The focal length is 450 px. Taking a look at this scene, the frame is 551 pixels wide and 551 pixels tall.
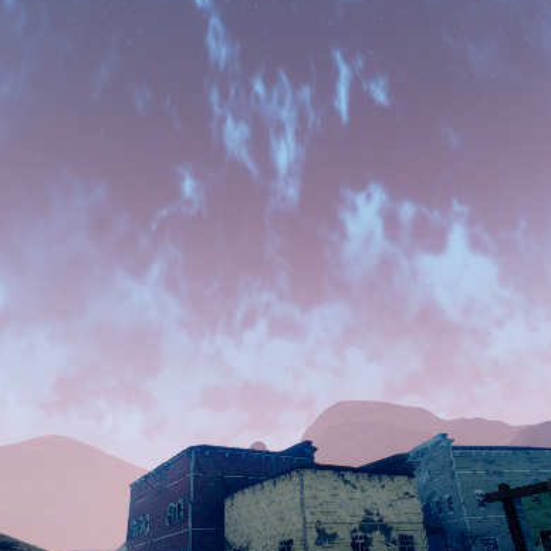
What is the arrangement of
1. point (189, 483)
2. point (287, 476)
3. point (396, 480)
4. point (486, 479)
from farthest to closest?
1. point (486, 479)
2. point (189, 483)
3. point (396, 480)
4. point (287, 476)

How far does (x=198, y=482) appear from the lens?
33.4 meters

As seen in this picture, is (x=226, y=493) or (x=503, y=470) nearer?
(x=226, y=493)

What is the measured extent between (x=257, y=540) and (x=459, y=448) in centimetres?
2382

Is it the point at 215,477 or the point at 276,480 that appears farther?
the point at 215,477

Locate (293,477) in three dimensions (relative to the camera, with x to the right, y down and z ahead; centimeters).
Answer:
(109, 1242, 2598)

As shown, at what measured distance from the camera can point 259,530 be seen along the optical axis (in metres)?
27.4

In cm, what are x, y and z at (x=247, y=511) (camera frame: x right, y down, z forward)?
(-190, 1636, 2912)

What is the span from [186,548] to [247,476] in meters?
7.31

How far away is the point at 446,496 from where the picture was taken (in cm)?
4003

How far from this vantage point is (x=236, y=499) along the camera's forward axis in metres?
30.9

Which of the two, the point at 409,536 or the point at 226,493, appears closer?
the point at 409,536

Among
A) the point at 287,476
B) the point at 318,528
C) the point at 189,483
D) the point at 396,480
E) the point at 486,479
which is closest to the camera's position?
the point at 318,528

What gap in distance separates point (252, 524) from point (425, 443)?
2352 centimetres

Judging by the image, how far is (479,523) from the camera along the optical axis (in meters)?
36.9

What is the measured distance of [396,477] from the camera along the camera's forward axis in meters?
29.3

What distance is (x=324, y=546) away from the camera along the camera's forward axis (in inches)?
935

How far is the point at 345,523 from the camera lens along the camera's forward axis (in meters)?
25.3

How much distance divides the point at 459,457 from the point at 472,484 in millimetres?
2603

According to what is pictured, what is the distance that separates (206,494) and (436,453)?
77.1 ft

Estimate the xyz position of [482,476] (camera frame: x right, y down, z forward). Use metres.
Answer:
(19.53, 19.10, 39.64)

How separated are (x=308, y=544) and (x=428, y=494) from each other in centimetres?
2522

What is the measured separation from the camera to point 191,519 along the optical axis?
104 ft
